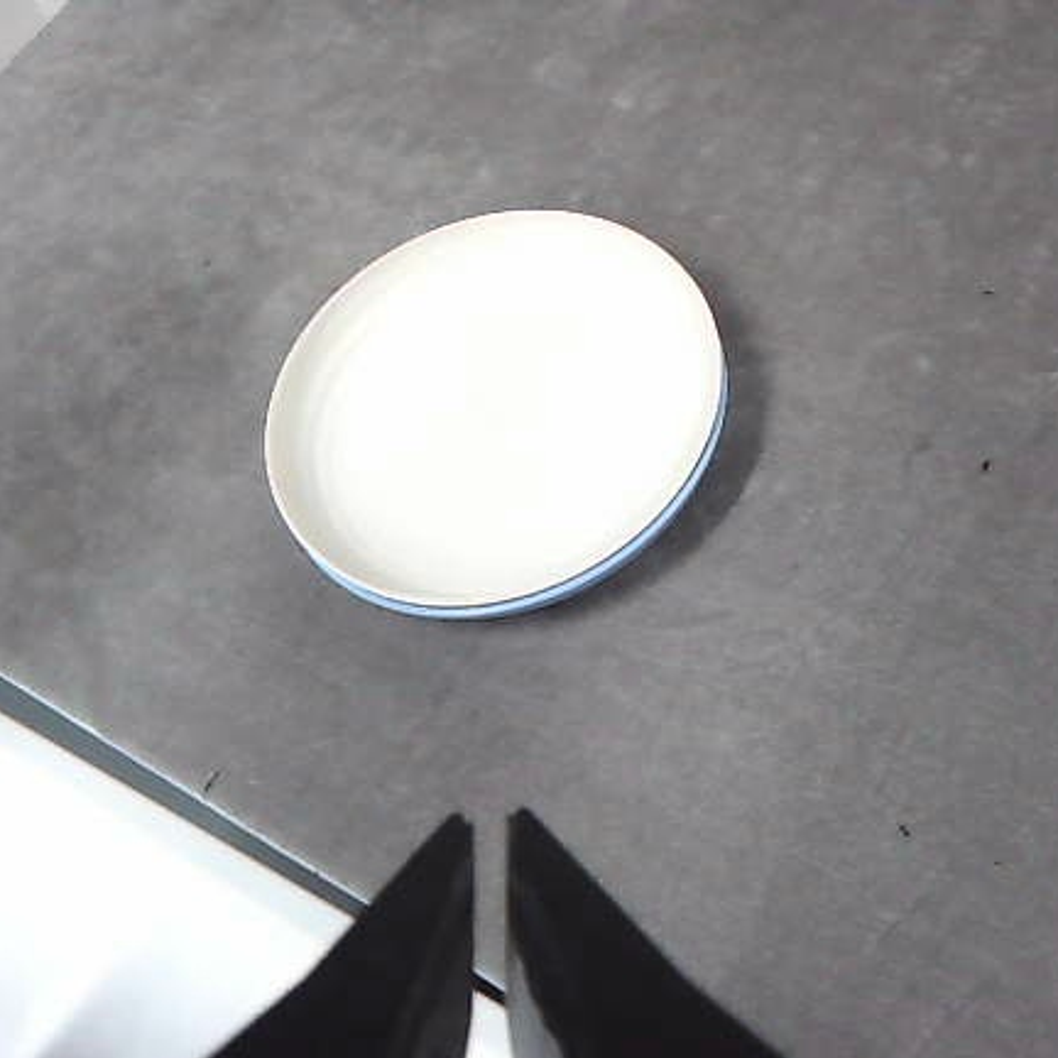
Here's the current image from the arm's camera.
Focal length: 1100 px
I'm wondering whether the white plate at [500, 405] is less wide than 0.15 metres.

no

